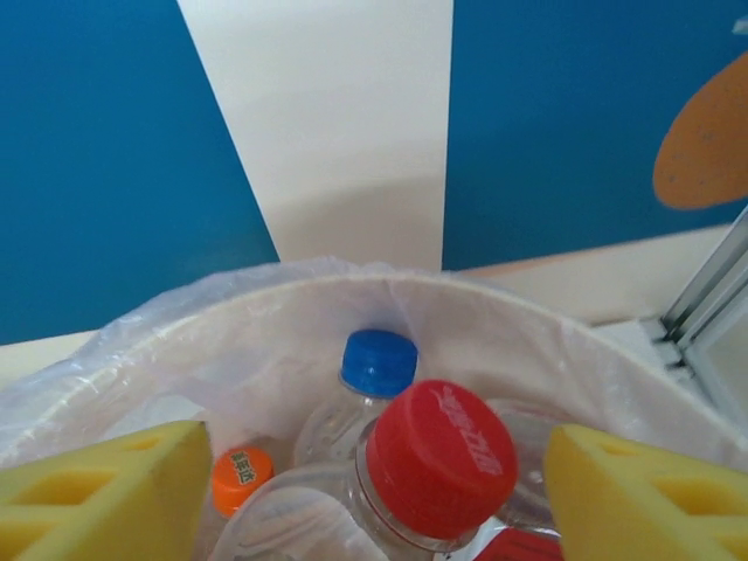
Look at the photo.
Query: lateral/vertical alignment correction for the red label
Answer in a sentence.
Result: Jog 4.1cm to the right and 6.0cm down.
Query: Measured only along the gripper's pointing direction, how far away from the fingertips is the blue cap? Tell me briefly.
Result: Approximately 8.1cm.
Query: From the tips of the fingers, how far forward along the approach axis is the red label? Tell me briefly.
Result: Close to 1.8cm.
